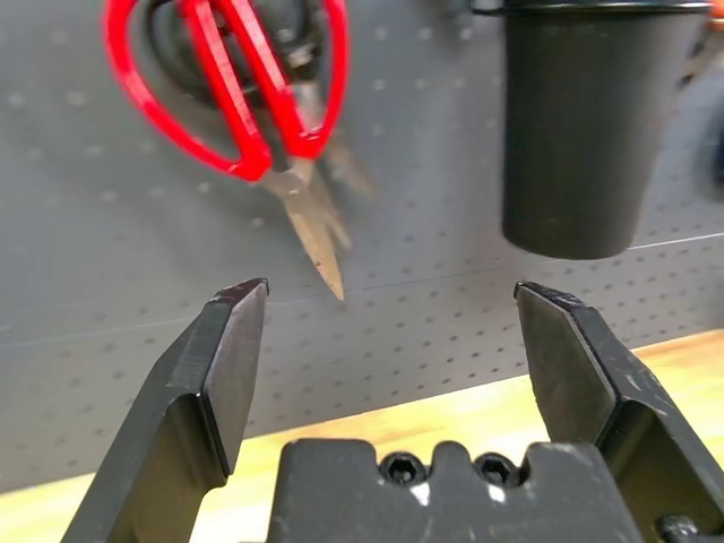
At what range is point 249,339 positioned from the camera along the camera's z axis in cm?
11.0

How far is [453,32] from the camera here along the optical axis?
235 millimetres

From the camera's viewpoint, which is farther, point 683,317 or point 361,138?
point 683,317

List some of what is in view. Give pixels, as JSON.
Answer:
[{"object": "scissors", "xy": [265, 112]}]

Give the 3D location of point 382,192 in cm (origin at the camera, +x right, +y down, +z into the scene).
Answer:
(1.4, -4.8, 27.0)

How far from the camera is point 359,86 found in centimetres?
23.4

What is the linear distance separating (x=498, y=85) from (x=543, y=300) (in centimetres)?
19.2

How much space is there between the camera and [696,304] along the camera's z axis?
17.01 inches

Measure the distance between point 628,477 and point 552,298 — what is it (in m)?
0.041

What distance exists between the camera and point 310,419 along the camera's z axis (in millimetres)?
352

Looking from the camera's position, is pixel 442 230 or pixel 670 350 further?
pixel 670 350

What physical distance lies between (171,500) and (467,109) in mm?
247

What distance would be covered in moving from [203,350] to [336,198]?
18.5 cm

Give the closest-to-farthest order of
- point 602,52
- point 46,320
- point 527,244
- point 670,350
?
point 602,52
point 527,244
point 46,320
point 670,350

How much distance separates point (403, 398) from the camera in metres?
0.372

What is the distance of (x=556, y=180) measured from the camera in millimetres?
187

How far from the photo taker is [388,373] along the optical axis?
0.352 m

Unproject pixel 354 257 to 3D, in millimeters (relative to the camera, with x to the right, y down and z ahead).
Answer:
(-3, -9, 287)
